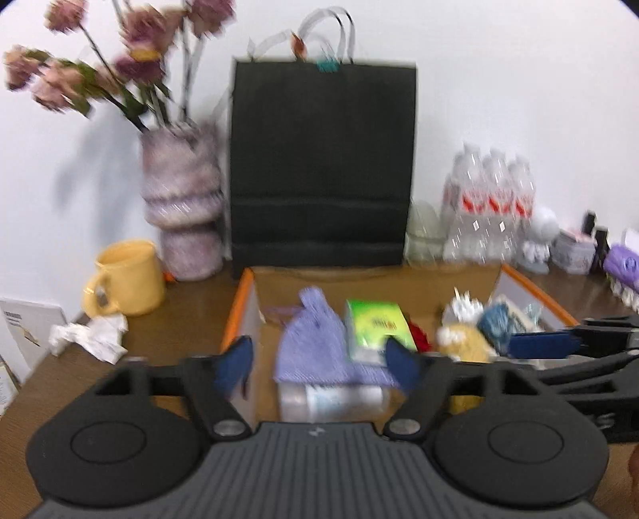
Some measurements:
Between point (560,194) and point (217,127), the object deeper in the scene is point (560,194).
Point (345,51) sits 15.8 inches from the camera.
Relative to the camera, point (344,40) sits at a depth of 15.4 inches.
